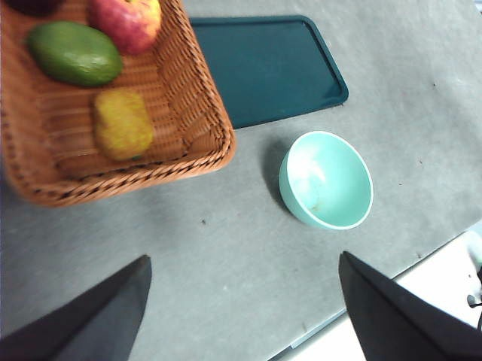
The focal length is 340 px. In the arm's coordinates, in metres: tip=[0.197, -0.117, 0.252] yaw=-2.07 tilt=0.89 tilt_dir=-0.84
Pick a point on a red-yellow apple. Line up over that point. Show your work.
Red-yellow apple: pixel (128, 19)
Spot straight below the gripper: (153, 318)
Error right in the image ~ -0.067 m
Error up in the image ~ 0.262 m
Image right, in the arm's axes = (cos(yaw), sin(yaw)) = (cos(-2.07), sin(-2.07)) = (-0.479, -0.878)
Image up, in the arm's axes = (-sin(yaw), cos(yaw)) = (0.878, -0.479)
Move = error right * image right + error up * image up = -0.067 * (-0.479, -0.878) + 0.262 * (0.878, -0.479) = (0.262, -0.067) m
New position = tip + move = (0.197, -0.117) + (0.262, -0.067) = (0.459, -0.184) m
Distance to move = sqrt(0.262**2 + (-0.067)**2) = 0.270 m
Already lined up (within 0.02 m)? 0.270 >= 0.02, so no
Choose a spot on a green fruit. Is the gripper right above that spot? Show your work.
Green fruit: pixel (74, 53)
Spot straight below the gripper: (153, 318)
Error right in the image ~ -0.106 m
Error up in the image ~ 0.215 m
Image right, in the arm's axes = (cos(yaw), sin(yaw)) = (cos(-2.07), sin(-2.07)) = (-0.479, -0.878)
Image up, in the arm's axes = (-sin(yaw), cos(yaw)) = (0.878, -0.479)
Move = error right * image right + error up * image up = -0.106 * (-0.479, -0.878) + 0.215 * (0.878, -0.479) = (0.240, -0.010) m
New position = tip + move = (0.197, -0.117) + (0.240, -0.010) = (0.437, -0.127) m
Distance to move = sqrt(0.240**2 + (-0.010)**2) = 0.240 m
Lined up (within 0.02 m)? 0.240 >= 0.02, so no
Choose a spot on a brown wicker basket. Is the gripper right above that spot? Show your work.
Brown wicker basket: pixel (188, 89)
Spot straight below the gripper: (153, 318)
Error right in the image ~ 0.003 m
Error up in the image ~ 0.226 m
Image right, in the arm's axes = (cos(yaw), sin(yaw)) = (cos(-2.07), sin(-2.07)) = (-0.479, -0.878)
Image up, in the arm's axes = (-sin(yaw), cos(yaw)) = (0.878, -0.479)
Move = error right * image right + error up * image up = 0.003 * (-0.479, -0.878) + 0.226 * (0.878, -0.479) = (0.197, -0.111) m
New position = tip + move = (0.197, -0.117) + (0.197, -0.111) = (0.394, -0.228) m
Distance to move = sqrt(0.197**2 + (-0.111)**2) = 0.226 m
Lined up (within 0.02 m)? 0.226 >= 0.02, so no
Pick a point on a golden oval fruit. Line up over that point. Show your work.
Golden oval fruit: pixel (123, 124)
Spot straight below the gripper: (153, 318)
Error right in the image ~ -0.055 m
Error up in the image ~ 0.157 m
Image right, in the arm's axes = (cos(yaw), sin(yaw)) = (cos(-2.07), sin(-2.07)) = (-0.479, -0.878)
Image up, in the arm's axes = (-sin(yaw), cos(yaw)) = (0.878, -0.479)
Move = error right * image right + error up * image up = -0.055 * (-0.479, -0.878) + 0.157 * (0.878, -0.479) = (0.164, -0.027) m
New position = tip + move = (0.197, -0.117) + (0.164, -0.027) = (0.361, -0.144) m
Distance to move = sqrt(0.164**2 + (-0.027)**2) = 0.166 m
Already lined up (within 0.02 m)? 0.166 >= 0.02, so no
